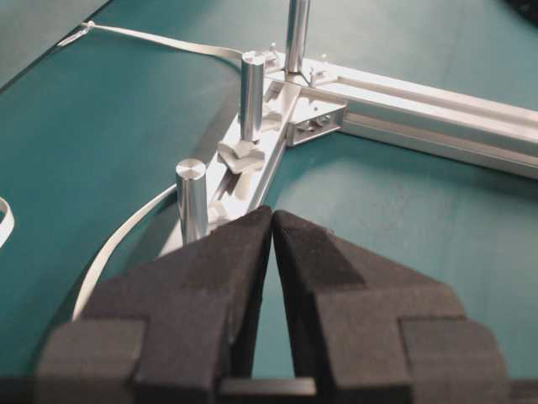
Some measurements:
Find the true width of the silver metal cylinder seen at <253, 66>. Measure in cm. roughly 1 cm
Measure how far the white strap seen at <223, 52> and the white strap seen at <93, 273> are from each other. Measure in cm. roughly 21 cm
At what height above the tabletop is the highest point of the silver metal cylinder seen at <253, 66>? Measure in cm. roughly 8 cm
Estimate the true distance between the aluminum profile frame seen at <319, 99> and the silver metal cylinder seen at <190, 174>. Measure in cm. roughly 15 cm
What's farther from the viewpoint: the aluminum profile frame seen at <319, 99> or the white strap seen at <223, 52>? the white strap
